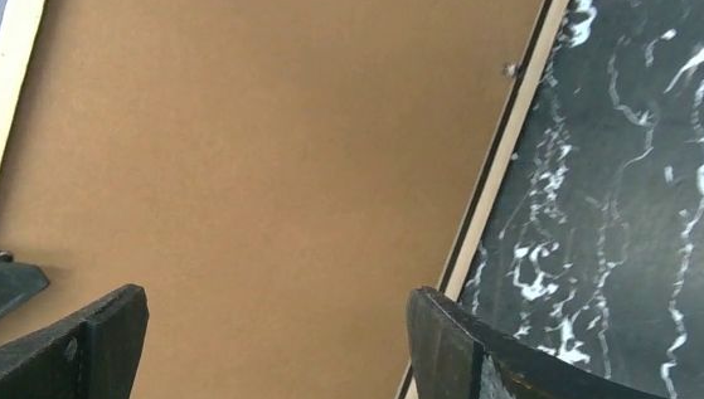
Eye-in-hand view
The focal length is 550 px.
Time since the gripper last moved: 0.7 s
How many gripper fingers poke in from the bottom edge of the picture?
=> Two
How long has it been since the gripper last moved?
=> It has been 0.7 s since the gripper last moved.
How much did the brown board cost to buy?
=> Can't tell from the photo
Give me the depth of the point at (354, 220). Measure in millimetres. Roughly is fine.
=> It's roughly 367 millimeters from the lens.
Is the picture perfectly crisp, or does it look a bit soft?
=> A bit soft
